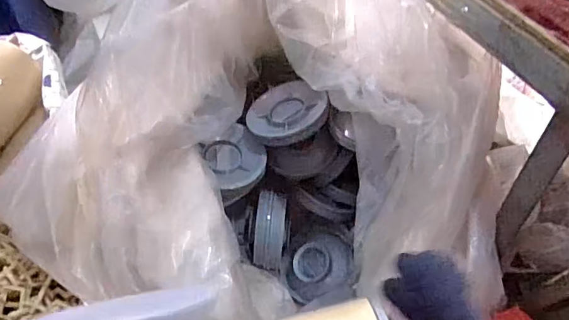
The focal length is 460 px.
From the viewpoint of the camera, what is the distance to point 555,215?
1.08 metres

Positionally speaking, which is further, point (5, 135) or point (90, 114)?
point (5, 135)

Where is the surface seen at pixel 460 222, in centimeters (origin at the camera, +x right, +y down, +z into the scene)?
(21.9, 7.8, 57.5)

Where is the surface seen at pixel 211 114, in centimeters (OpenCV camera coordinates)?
(-11.0, -6.8, 69.5)

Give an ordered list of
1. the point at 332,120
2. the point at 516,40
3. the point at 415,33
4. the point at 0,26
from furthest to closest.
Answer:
the point at 0,26, the point at 332,120, the point at 415,33, the point at 516,40

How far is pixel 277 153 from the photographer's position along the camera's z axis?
0.79m

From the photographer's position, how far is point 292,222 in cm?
85.8

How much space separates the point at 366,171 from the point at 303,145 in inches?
6.60

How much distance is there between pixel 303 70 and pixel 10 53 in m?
0.52

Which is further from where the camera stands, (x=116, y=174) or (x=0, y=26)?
(x=0, y=26)

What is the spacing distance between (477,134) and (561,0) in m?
0.17

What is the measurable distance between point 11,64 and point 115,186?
40.1 centimetres

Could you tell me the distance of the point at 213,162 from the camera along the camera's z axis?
0.77m

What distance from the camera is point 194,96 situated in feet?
2.27

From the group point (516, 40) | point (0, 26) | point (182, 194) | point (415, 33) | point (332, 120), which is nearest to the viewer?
point (516, 40)

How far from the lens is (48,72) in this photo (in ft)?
2.57

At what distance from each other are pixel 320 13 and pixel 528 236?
0.69 m

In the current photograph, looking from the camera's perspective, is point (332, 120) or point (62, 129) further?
point (332, 120)

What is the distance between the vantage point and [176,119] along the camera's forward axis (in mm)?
668

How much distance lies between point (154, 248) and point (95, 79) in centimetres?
22.9

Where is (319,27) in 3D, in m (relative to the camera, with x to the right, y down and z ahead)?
(0.050, -0.191, 0.667)

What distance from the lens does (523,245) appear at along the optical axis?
1003 millimetres

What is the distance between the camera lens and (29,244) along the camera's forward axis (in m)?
0.57
